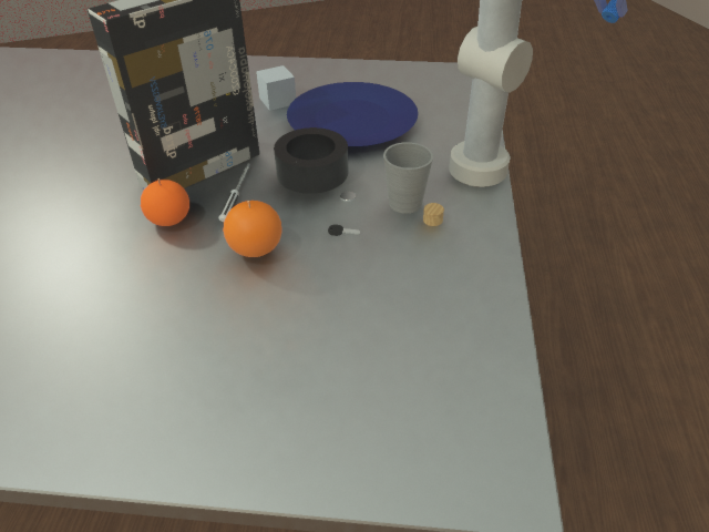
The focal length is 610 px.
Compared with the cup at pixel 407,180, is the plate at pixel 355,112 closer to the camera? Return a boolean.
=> false
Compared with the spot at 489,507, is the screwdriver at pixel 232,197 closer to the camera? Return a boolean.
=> false
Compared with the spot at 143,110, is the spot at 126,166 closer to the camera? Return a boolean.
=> false
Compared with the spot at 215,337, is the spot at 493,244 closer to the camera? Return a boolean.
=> false
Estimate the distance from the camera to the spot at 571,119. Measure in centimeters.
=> 232.5
